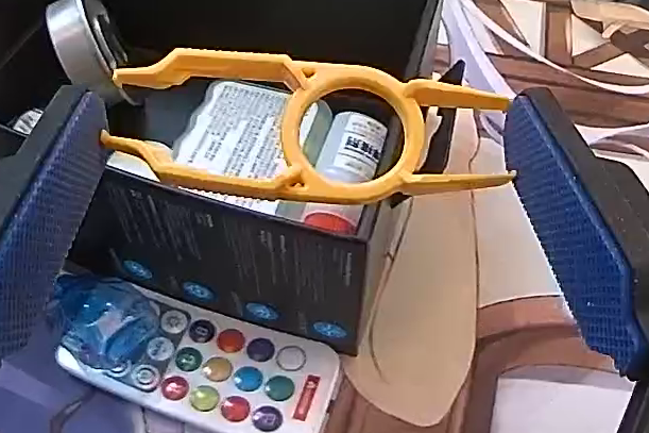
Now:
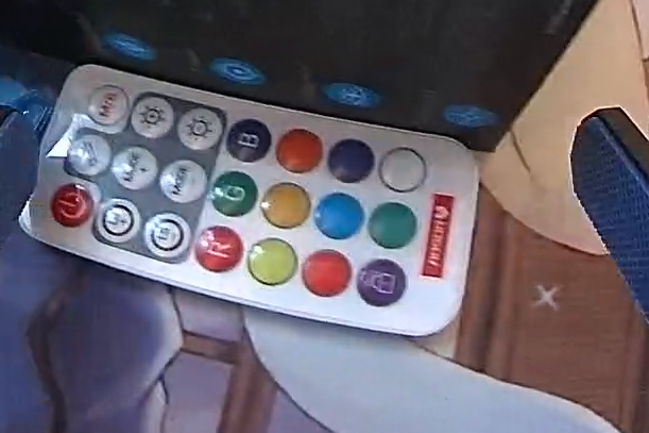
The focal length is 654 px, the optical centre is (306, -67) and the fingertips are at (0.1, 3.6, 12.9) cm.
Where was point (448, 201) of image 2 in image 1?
[316, 379]
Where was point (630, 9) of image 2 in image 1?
[474, 273]
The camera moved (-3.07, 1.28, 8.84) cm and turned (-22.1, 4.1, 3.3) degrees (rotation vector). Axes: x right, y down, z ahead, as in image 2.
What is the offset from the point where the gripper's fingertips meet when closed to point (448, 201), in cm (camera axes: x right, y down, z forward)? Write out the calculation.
Match in image 1: (316, 379)
Lens distortion: noticeable, but triangulation still works here
Without the rotation = (316, 379) rotated by (22.1, -4.1, -3.3) degrees = (286, 75)
Disparity in x = 286 - 448 = -162 px
Pixels from centre = 286 - 306 = -20 px
Depth = (focal length * move right - pixels from centre * move ahead) / disparity = (654 * (-3.07) - (-20) * 8.84) / (-162) = (-2007.78 - (-176.8)) / (-162) = -1830.98 / (-162) = 11.3 cm
Right of the camera ~ 2.7 cm
Down from the camera ~ 5.0 cm
From the fingertips = (right, down, depth) - fingertips = (2.7, 5.0, 11.3) - (0.1, 3.6, 12.9) = (2.6, 1.4, -1.6) cm
Between the fingers? maybe
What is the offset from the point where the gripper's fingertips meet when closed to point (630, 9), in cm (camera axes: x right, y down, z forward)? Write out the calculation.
Match in image 1: (474, 273)
Lens distortion: noticeable, but triangulation still works here
Without the rotation = (474, 273) rotated by (22.1, -4.1, -3.3) degrees = (420, -16)
Disparity in x = 420 - 630 = -210 px
Pixels from centre = 420 - 306 = 114 px
Depth = (focal length * move right - pixels from centre * move ahead) / disparity = (654 * (-3.07) - 114 * 8.84) / (-210) = (-2007.78 - 1007.76) / (-210) = -3015.54 / (-210) = 14.4 cm
Right of the camera ~ 7.9 cm
Down from the camera ~ 1.8 cm
From the fingertips = (right, down, depth) - fingertips = (7.9, 1.8, 14.4) - (0.1, 3.6, 12.9) = (7.8, -1.8, 1.5) cm
Between the fingers? no
